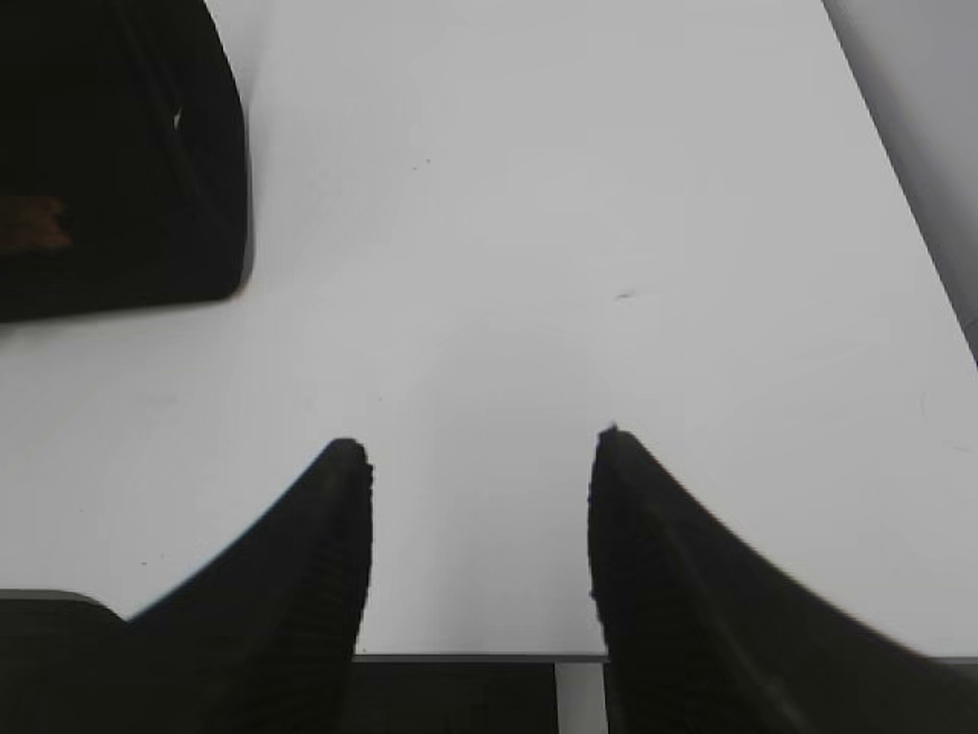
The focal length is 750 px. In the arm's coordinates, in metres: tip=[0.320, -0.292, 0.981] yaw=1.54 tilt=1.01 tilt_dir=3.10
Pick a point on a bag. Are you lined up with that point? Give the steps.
Bag: pixel (124, 153)
Where the gripper would land if it went straight down: (463, 697)
Offset right in the image ≈ -0.144 m
Offset up in the image ≈ 0.196 m
Image right, in the arm's axes = (cos(yaw), sin(yaw)) = (cos(1.54), sin(1.54)) = (0.031, 1.000)
Image up, in the arm's axes = (-sin(yaw), cos(yaw)) = (-1.000, 0.031)
Move = offset right × image right + offset up × image up = -0.144 × (0.031, 1.000) + 0.196 × (-1.000, 0.031) = (-0.200, -0.138) m
Goal = tip + move = (0.320, -0.292) + (-0.200, -0.138) = (0.120, -0.430) m
Length of the move = √((-0.200)² + (-0.138)²) = 0.243 m
Lined up (within 0.02 m)? 0.243 ≥ 0.02, so no
